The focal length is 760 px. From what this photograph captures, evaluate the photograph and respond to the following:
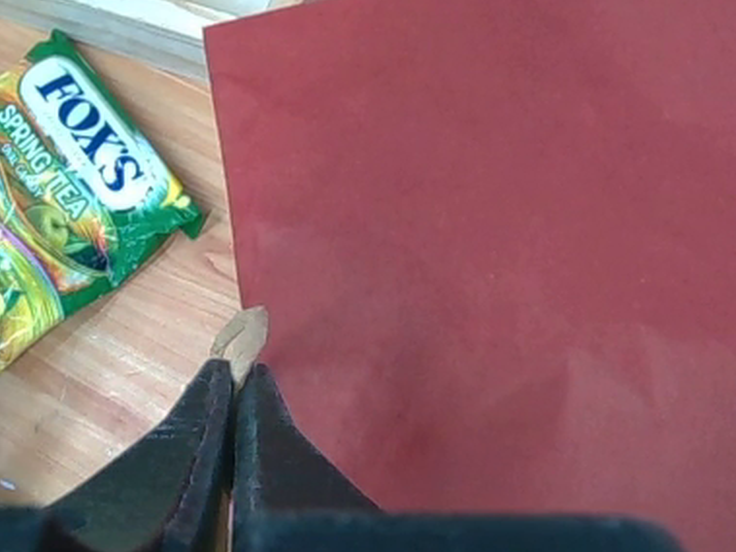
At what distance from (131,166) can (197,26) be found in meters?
0.07

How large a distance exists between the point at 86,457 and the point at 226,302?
0.10 metres

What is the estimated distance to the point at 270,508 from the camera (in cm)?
7.8

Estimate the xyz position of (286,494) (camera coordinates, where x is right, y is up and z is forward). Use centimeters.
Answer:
(-0.9, -2.4, 8.2)

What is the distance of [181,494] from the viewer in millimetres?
80

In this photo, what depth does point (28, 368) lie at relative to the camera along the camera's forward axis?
1.182ft

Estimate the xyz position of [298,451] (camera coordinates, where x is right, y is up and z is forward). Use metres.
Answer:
(-0.009, -0.023, 0.096)

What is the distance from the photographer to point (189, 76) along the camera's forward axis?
0.39m

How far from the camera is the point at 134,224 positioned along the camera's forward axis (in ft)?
1.17

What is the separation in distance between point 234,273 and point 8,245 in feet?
0.35

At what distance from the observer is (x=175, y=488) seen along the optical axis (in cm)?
8.1

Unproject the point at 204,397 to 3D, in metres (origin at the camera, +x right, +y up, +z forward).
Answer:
(-0.026, -0.019, 0.117)

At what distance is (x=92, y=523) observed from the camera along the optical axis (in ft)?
0.23

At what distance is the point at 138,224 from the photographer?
0.36 metres

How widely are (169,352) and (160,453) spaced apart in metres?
0.27

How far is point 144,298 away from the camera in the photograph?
36.4 centimetres
